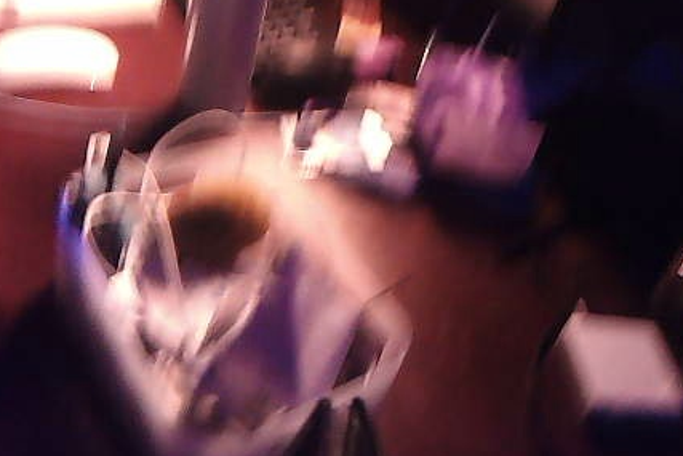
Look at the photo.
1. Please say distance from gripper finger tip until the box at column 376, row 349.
35.4 cm.
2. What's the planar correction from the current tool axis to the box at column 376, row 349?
Left by 1.5 cm and down by 26.0 cm.
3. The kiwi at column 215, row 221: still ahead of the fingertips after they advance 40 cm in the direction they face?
No.
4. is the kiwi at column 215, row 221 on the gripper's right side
No.
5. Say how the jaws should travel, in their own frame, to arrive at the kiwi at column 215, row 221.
Left by 12.2 cm, down by 21.6 cm and forward by 30.5 cm.
